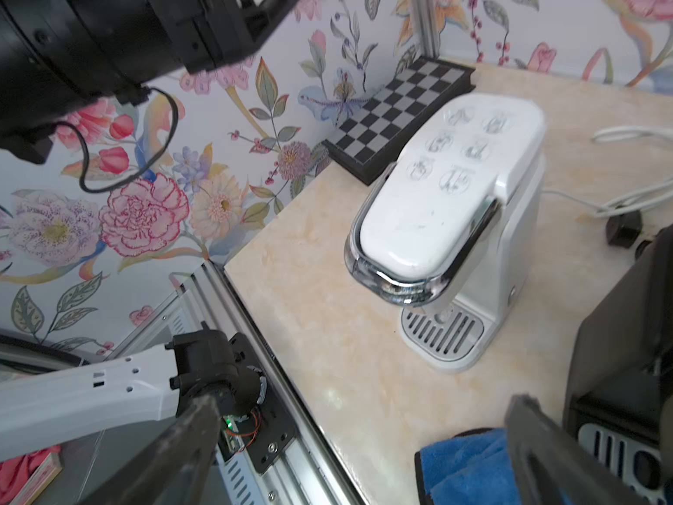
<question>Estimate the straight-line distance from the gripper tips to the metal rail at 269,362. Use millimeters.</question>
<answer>Approx. 416 millimeters</answer>
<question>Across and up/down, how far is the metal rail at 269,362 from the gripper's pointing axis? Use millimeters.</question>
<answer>149 millimeters to the left, 270 millimeters down</answer>
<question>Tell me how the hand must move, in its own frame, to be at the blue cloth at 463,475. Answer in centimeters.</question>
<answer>9.7 centimeters to the right, 21.7 centimeters down, 9.9 centimeters forward</answer>
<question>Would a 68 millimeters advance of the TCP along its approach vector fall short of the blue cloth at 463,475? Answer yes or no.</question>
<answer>Yes</answer>
